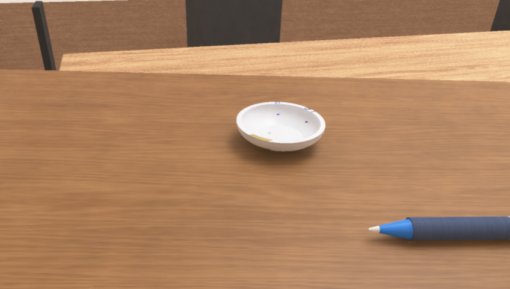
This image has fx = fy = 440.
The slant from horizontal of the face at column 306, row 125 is 37°.
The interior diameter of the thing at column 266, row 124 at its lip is 73 millimeters.
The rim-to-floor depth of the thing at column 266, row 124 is 16 millimeters.
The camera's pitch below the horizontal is 30°.
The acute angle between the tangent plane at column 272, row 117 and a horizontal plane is 38°.
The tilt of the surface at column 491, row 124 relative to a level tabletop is 0°.
